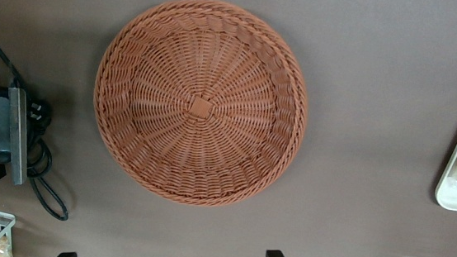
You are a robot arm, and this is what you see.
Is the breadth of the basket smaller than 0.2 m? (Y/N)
N
